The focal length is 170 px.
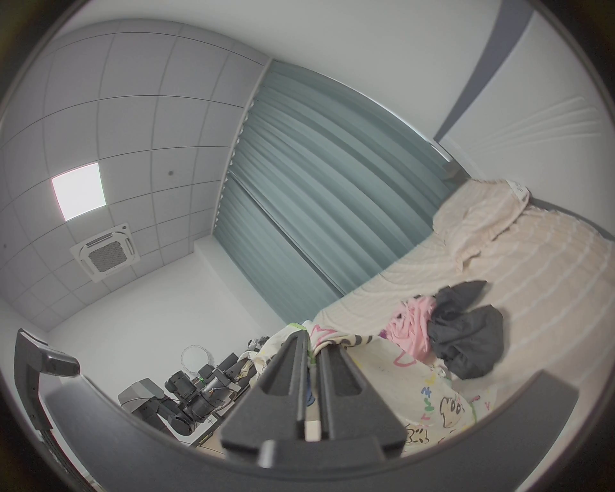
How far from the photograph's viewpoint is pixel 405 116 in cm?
92.4

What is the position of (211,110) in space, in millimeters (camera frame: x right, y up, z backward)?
(-1126, 1614, -1449)

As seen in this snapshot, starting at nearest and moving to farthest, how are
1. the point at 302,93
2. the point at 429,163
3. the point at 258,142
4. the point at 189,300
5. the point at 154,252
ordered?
1. the point at 429,163
2. the point at 302,93
3. the point at 258,142
4. the point at 154,252
5. the point at 189,300

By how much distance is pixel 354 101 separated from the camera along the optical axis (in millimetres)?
1183

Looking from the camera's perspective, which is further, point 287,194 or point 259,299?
point 259,299

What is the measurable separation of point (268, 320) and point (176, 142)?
10.133 feet

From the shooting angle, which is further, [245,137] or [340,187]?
[245,137]

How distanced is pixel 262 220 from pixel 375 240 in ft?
5.130

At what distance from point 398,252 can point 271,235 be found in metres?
1.649

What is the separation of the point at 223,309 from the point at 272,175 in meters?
2.632

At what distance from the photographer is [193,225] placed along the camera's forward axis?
2.739m

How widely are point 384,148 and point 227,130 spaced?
200.3 cm

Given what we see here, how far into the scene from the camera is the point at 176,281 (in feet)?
9.013

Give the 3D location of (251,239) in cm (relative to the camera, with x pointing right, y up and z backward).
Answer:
(-90.3, 11.3, -262.6)

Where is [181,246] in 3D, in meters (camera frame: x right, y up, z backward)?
(-2.528, -0.002, -2.852)

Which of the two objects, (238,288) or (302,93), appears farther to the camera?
(238,288)

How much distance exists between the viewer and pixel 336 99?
1.247m

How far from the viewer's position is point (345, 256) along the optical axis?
1814mm

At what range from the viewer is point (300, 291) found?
7.884ft

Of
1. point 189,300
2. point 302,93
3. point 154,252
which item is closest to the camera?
point 302,93

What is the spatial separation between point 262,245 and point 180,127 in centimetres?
193.5

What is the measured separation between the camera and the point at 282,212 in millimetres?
2074

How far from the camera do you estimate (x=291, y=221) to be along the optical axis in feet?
6.713
